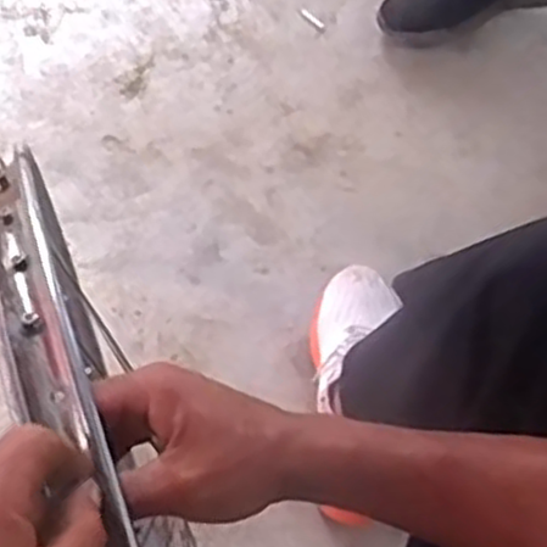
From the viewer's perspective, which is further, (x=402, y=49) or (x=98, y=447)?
(x=402, y=49)

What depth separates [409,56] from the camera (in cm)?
115.5

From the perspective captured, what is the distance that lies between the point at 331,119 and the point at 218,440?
75.1cm

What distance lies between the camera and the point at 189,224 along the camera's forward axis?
103.1 centimetres

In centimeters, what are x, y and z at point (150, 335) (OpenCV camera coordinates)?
(-13.7, 6.9, 97.5)

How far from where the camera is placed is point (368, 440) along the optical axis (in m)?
0.430

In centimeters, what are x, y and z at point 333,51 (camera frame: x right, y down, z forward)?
(7.7, -28.9, 115.8)

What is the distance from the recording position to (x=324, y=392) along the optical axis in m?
0.866

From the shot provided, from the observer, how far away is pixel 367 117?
112.0cm

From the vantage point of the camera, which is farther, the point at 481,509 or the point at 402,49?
the point at 402,49

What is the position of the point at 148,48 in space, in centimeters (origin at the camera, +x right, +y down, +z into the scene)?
(-16.3, -29.1, 113.8)

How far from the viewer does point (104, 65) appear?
1.119 m

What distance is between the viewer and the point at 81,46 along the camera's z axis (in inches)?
44.47

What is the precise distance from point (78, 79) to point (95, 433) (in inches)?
30.72

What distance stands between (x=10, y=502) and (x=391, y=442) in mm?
183

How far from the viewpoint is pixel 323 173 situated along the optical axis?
1083mm

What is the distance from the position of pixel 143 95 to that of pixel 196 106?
0.069m

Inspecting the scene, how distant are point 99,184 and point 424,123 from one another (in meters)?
0.413

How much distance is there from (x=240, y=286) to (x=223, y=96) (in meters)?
0.265

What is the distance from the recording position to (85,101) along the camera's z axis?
1.089 meters
